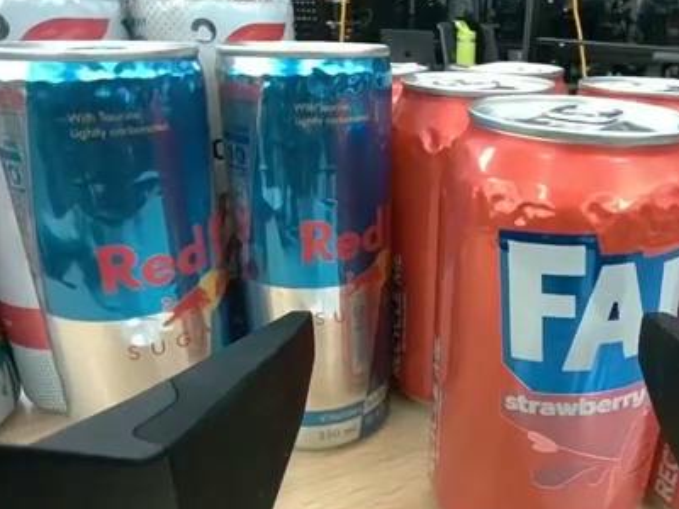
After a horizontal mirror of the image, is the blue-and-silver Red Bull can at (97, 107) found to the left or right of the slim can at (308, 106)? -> right
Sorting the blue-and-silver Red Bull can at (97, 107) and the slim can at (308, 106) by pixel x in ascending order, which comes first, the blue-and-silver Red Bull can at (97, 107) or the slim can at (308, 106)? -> the blue-and-silver Red Bull can
